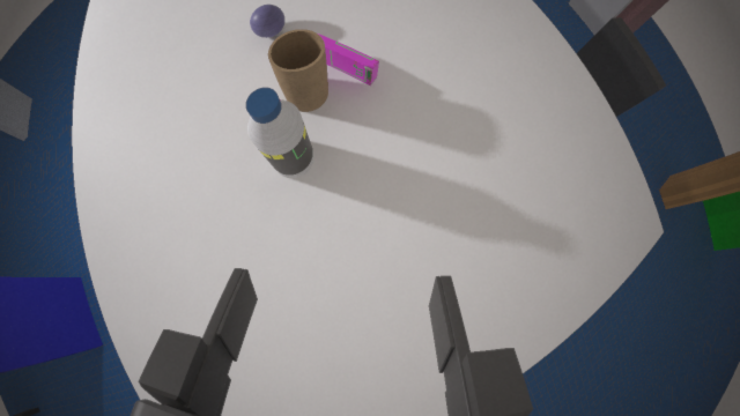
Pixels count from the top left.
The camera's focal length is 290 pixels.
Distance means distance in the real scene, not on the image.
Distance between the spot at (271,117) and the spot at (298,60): 16.9 cm
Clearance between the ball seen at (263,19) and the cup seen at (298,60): 8.8 cm
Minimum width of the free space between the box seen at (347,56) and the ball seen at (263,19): 7.1 cm
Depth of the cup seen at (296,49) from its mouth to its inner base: 9.4 cm
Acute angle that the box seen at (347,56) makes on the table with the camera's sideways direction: 31 deg
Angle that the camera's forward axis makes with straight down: 10 deg
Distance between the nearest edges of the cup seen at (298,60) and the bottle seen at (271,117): 3.7 cm
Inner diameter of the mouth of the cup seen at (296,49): 5.9 cm
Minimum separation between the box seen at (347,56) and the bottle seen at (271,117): 11.9 cm
